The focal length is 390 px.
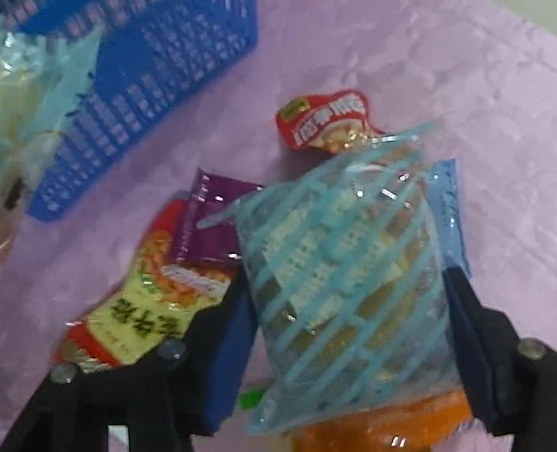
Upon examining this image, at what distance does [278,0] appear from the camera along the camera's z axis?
28.8 cm

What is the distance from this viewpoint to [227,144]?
0.777 ft

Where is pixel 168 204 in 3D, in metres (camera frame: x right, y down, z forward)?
(-0.065, -0.011, 0.225)

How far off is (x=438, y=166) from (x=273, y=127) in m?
0.104

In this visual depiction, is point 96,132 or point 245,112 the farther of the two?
point 245,112

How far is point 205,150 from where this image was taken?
23.8 cm

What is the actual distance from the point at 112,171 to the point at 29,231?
80mm

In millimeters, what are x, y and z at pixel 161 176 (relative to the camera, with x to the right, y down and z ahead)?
(-74, -29, 236)

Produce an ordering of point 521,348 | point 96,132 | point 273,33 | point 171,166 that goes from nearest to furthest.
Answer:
point 521,348 → point 96,132 → point 171,166 → point 273,33

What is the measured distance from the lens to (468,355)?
8.1cm

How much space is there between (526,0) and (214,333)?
1.220m

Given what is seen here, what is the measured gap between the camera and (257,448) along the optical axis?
6.69 inches

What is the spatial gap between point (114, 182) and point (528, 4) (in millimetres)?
1161

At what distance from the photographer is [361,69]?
0.805 ft

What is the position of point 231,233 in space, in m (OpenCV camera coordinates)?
(-0.025, 0.004, 0.204)

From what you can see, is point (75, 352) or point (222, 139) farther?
point (222, 139)

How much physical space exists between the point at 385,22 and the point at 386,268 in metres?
0.241

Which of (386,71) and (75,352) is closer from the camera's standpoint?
(75,352)

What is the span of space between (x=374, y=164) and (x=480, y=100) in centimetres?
17.2

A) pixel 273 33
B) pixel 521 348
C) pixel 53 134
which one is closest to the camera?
pixel 521 348

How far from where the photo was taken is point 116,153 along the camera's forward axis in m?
0.239

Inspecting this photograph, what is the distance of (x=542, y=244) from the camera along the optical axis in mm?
182

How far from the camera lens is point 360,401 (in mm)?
95
